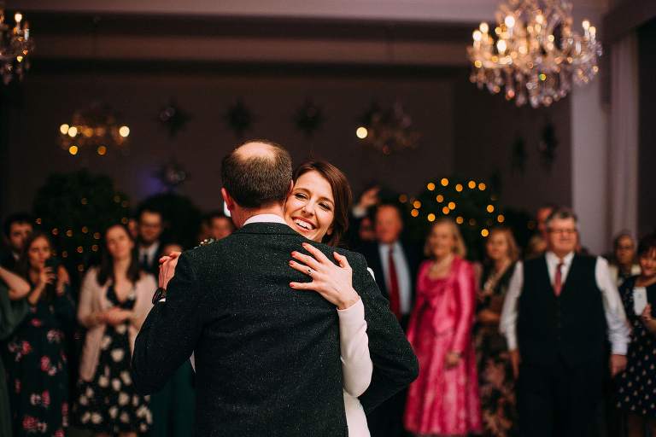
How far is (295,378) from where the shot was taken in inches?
75.8

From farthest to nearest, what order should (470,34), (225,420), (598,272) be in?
(470,34) → (598,272) → (225,420)

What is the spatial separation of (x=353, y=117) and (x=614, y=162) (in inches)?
238

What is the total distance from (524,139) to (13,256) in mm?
6587

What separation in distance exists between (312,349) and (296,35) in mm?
8721

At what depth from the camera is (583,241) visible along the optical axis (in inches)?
302

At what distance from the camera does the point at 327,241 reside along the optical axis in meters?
2.77

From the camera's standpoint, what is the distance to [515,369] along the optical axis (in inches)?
205

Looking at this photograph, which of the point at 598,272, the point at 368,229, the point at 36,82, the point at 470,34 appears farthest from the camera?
the point at 36,82

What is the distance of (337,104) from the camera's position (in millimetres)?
12898

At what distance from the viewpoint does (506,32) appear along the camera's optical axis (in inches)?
233

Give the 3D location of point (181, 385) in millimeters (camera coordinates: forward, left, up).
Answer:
(5273, 1011, -1152)

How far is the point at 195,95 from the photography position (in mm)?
12703

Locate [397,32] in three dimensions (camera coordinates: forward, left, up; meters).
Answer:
(9.91, -0.90, 2.42)

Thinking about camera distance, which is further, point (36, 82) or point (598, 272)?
point (36, 82)

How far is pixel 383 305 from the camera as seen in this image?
2164mm

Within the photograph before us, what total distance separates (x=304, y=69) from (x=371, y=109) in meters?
1.27

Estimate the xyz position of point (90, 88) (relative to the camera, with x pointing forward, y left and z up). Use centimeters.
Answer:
(1250, 389, 213)

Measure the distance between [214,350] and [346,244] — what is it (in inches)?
40.5

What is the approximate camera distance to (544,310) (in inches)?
195

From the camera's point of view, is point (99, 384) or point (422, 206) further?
point (422, 206)

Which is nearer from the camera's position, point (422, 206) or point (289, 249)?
point (289, 249)

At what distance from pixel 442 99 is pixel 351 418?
11.2 metres
